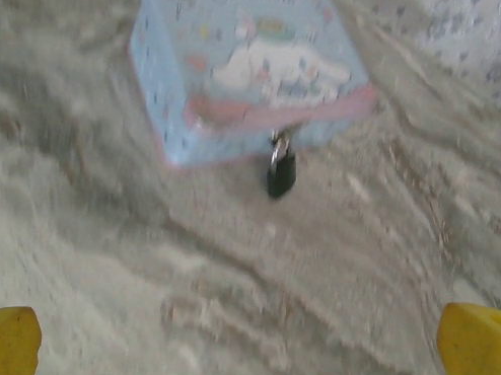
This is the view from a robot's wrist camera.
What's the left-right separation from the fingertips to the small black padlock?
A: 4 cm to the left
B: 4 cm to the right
B: 4 cm to the right
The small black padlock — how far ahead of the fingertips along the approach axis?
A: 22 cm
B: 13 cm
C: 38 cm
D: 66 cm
A: 22 cm
